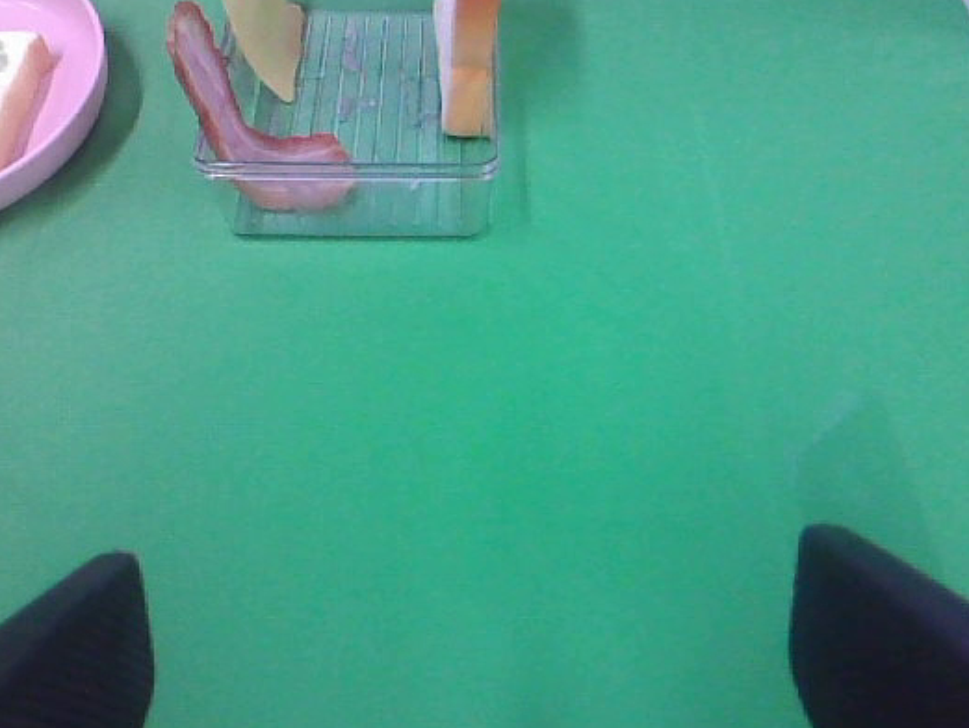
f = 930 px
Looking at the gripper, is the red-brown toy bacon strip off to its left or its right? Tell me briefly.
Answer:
Left for the red-brown toy bacon strip.
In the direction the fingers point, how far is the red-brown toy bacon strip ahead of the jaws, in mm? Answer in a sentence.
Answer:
I'd say 322 mm.
